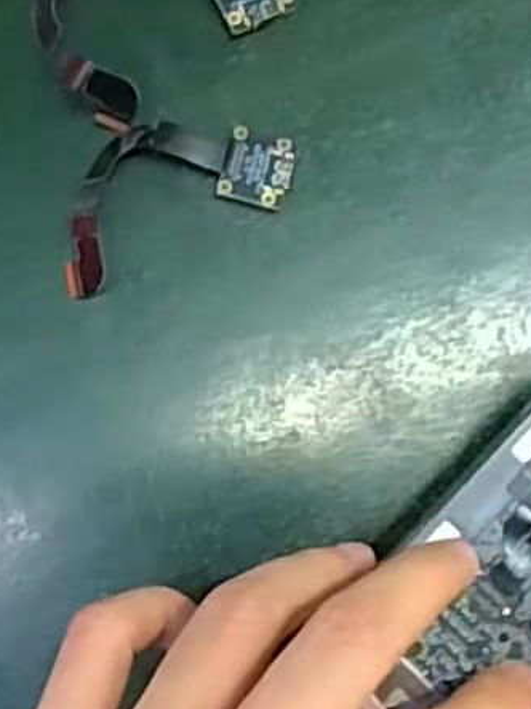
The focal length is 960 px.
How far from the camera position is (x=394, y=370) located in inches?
10.57

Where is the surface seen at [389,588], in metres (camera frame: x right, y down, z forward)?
(0.026, 0.049, 0.199)

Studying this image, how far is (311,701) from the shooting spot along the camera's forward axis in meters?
0.181

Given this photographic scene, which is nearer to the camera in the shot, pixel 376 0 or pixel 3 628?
pixel 3 628

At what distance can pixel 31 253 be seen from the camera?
0.268 metres

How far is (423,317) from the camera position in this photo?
0.889 ft

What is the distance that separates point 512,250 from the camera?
276 millimetres

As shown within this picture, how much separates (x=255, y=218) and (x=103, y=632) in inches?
4.87

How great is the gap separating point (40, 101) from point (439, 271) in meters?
0.120

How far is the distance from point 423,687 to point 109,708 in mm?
80

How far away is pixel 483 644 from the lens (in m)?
0.236

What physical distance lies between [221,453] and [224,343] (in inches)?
1.20

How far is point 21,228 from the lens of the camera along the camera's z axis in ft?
0.881

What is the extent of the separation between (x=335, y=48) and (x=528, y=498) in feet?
0.442

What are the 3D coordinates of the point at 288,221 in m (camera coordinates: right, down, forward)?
(0.006, -0.036, 0.272)

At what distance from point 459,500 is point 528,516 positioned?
17mm

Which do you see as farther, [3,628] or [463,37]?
[463,37]

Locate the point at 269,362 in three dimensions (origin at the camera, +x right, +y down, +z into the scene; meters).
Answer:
(0.001, 0.002, 0.267)

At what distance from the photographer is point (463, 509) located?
24.0 centimetres

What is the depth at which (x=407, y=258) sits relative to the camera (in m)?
0.274
